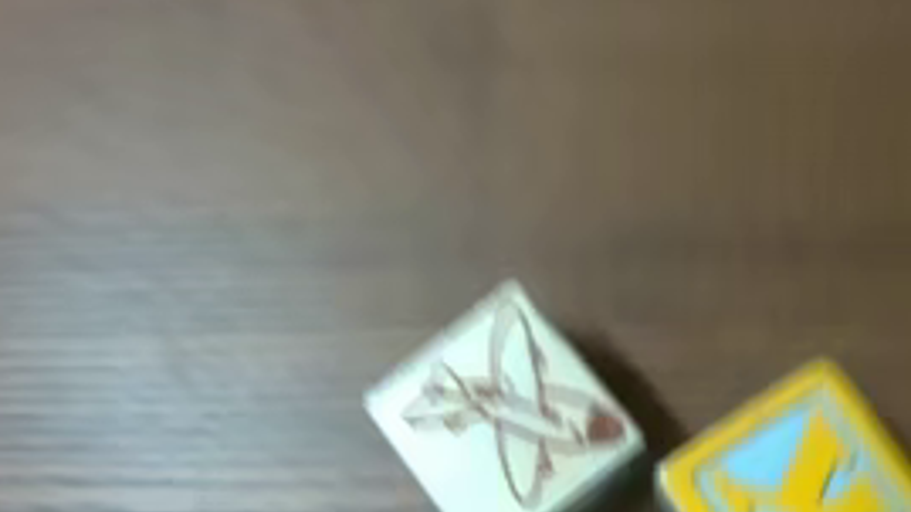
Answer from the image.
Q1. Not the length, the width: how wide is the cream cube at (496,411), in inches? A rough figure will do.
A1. 1 inch

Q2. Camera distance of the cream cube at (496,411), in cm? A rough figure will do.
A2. 16 centimeters

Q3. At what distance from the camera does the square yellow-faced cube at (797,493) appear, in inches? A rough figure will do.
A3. 6 inches

